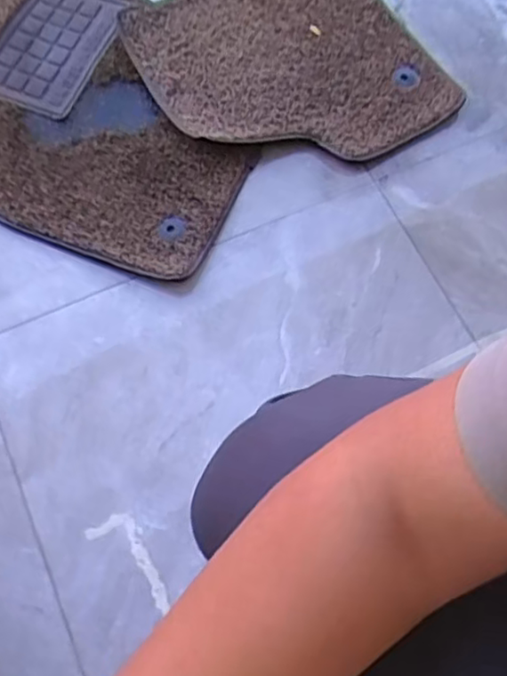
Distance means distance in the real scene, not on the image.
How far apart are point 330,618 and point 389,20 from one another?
954mm

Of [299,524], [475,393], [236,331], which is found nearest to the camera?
[475,393]

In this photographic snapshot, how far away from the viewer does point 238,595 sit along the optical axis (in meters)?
0.305

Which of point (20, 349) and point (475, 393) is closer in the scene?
point (475, 393)

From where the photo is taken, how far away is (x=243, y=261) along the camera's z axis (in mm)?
886

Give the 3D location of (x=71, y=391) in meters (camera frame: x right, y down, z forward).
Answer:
(-0.232, 0.069, 0.832)

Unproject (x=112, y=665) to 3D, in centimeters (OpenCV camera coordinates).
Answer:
(-15.7, 36.5, 73.0)

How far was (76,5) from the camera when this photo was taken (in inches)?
41.12

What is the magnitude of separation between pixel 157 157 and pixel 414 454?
742mm

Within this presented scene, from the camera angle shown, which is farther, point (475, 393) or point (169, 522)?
point (169, 522)

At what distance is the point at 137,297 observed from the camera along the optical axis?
869 millimetres

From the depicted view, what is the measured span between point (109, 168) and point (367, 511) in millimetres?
755

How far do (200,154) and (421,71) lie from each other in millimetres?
354

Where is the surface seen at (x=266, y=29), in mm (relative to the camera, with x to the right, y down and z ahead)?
(20, -475, 1006)

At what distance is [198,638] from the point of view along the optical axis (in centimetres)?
30.6

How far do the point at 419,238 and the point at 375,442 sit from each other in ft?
2.072

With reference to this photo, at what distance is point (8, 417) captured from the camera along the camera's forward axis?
0.811 m

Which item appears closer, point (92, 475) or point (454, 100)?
point (92, 475)

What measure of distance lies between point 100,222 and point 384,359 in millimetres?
425

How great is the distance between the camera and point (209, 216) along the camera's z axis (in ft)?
2.955

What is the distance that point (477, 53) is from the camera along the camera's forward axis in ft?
3.211

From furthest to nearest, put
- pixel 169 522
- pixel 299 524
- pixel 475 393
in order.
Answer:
pixel 169 522 → pixel 299 524 → pixel 475 393

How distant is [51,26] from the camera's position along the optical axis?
3.374 feet
